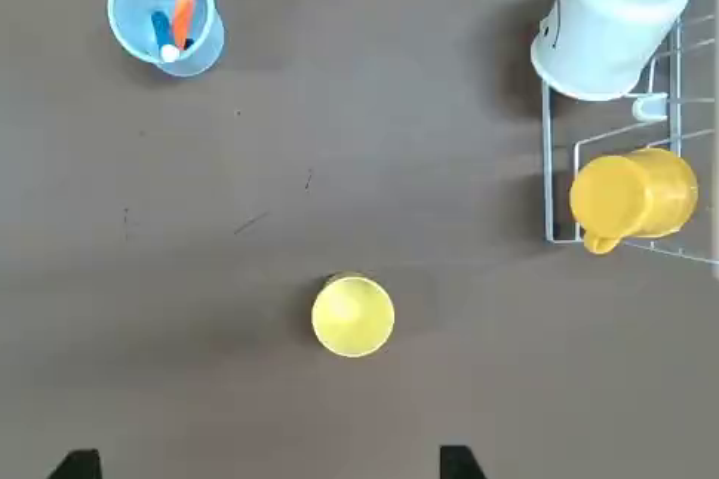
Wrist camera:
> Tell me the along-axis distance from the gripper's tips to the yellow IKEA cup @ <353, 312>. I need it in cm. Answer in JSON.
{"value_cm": 38.4}
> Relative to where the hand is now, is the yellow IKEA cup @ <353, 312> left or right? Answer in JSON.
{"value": "right"}
